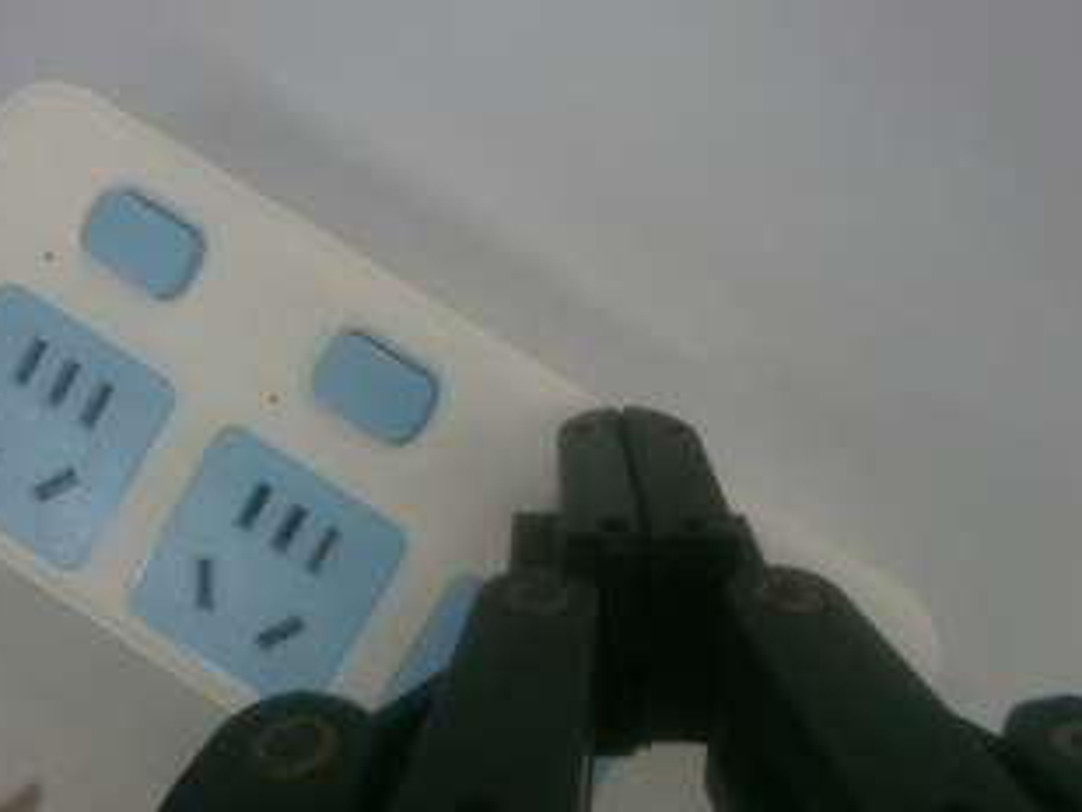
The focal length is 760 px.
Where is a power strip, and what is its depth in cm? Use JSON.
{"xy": [173, 404], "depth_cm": 11.5}
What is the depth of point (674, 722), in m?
0.08
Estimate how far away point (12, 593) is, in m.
0.15
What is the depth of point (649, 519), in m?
0.08
